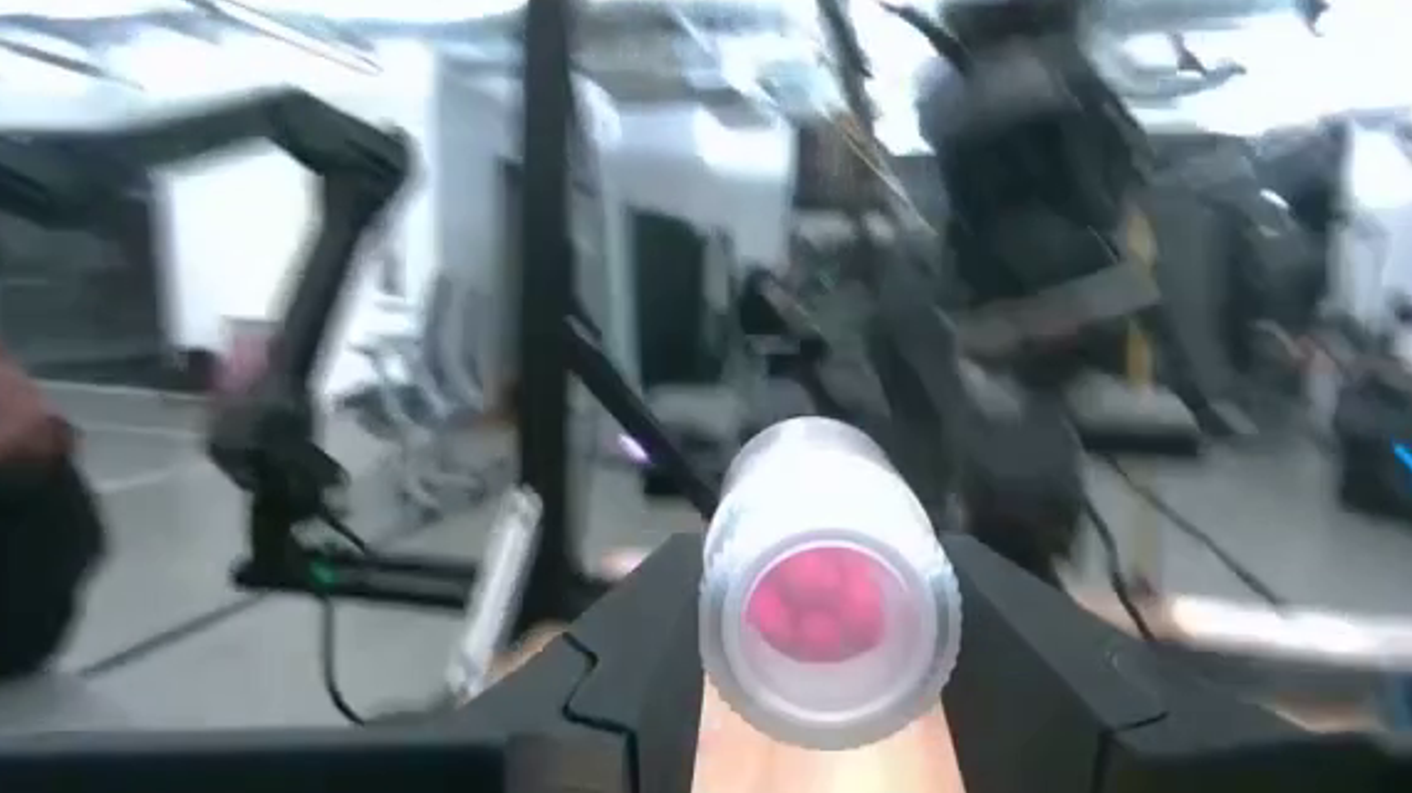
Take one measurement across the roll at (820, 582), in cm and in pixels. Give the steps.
Real size ~ 2.8 cm
Edges: (704, 582), (954, 582)
Size in the image = 954 - 704 = 250 px
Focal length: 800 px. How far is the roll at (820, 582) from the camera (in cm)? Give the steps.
Depth = focal length * real size / size in the image = 800 * 2.8 / 250 = 9.0 cm
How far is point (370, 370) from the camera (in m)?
3.768
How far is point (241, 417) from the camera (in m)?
0.628
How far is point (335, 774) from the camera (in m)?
0.034
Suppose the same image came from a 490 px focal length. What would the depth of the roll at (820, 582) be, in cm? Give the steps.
Depth = focal length * real size / size in the image = 490 * 2.8 / 250 = 5.5 cm
